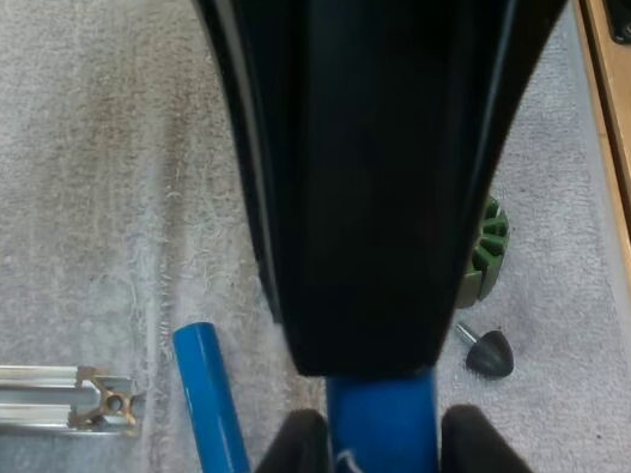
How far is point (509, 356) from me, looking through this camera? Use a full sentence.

The range from the camera to point (509, 356) is 0.290 metres.

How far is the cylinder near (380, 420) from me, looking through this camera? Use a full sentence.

The range from the camera to the cylinder near (380, 420) is 0.092 metres.

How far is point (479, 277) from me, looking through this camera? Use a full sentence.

The range from the camera to point (479, 277) is 0.284 metres.

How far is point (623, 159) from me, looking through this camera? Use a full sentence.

The range from the camera to point (623, 159) is 0.332 metres.

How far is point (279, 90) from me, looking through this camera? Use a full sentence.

The range from the camera to point (279, 90) is 0.076 metres.

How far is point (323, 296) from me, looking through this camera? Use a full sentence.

The range from the camera to point (323, 296) is 0.090 metres.

